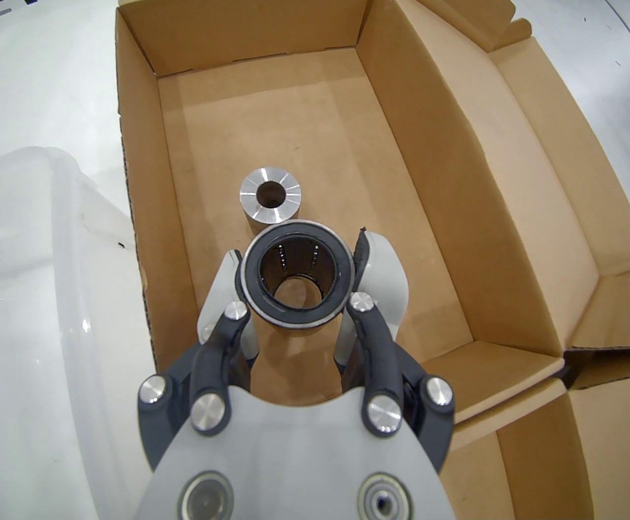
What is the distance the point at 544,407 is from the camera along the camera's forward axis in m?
0.130

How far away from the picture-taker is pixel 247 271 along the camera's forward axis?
0.343 ft

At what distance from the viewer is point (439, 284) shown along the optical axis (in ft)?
0.622

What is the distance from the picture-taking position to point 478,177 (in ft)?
0.491

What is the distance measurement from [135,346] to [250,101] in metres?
0.223

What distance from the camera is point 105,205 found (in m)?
0.179

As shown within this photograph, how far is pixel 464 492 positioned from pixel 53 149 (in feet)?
1.445

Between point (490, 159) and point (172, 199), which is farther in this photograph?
point (172, 199)

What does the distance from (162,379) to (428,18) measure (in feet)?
1.014

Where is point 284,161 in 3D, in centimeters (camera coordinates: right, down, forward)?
(-2.2, -7.5, 20.2)

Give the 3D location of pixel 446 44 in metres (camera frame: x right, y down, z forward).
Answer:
(0.117, -0.174, 0.187)

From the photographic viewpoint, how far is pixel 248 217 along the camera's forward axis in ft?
0.473

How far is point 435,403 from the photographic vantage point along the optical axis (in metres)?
0.063

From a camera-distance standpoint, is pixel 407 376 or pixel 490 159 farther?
pixel 490 159

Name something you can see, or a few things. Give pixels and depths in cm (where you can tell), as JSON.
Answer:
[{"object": "black-rimmed cylindrical bearing", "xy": [297, 281], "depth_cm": 18.1}, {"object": "silver metal bushing", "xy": [270, 199], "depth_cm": 15.3}, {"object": "clear plastic bin", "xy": [54, 296]}]

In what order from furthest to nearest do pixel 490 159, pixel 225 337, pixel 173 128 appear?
pixel 173 128 > pixel 490 159 > pixel 225 337

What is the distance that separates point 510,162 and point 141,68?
11.45 inches

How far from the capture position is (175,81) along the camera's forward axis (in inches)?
8.35
